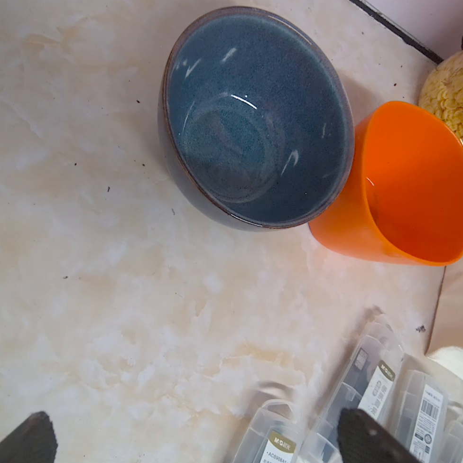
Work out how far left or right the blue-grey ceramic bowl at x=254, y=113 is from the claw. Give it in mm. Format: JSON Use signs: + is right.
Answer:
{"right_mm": 50}
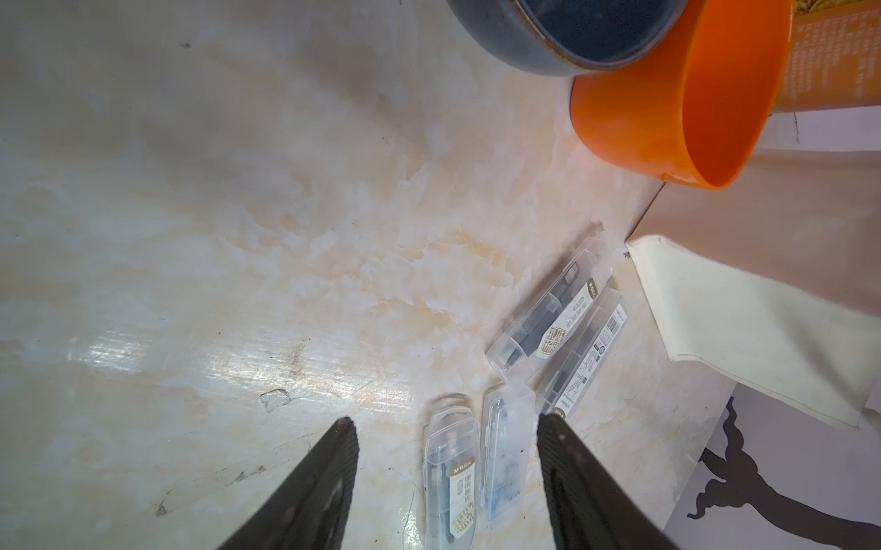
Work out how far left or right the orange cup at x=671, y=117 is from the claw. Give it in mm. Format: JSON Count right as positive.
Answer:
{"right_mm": 110}
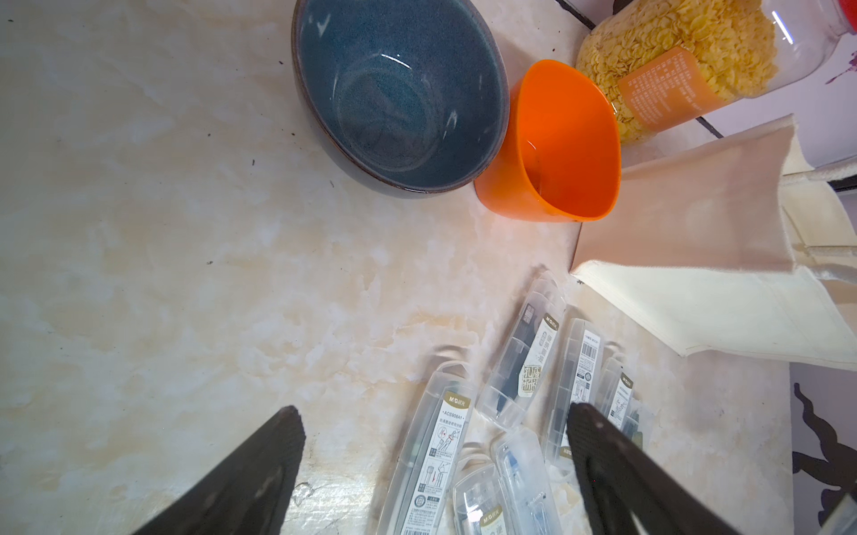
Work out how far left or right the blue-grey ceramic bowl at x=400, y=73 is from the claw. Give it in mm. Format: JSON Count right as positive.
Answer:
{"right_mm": -25}
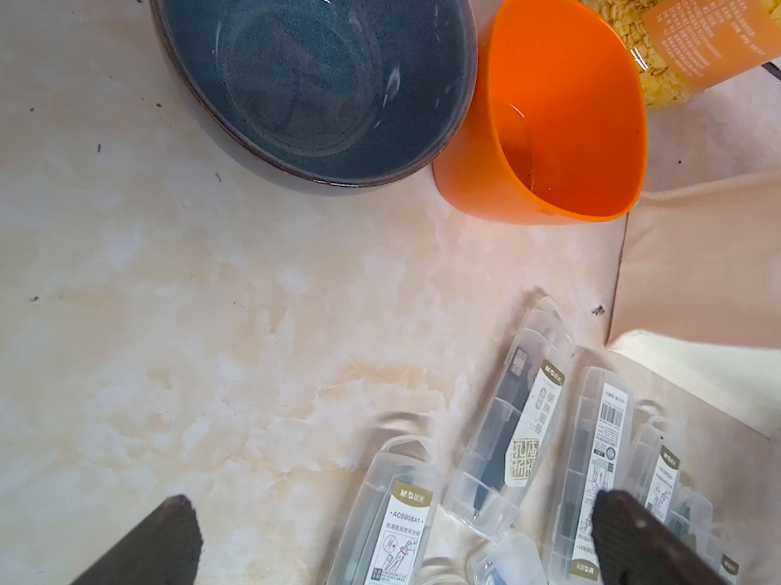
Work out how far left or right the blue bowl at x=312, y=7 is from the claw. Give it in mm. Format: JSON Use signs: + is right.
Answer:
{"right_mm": -41}
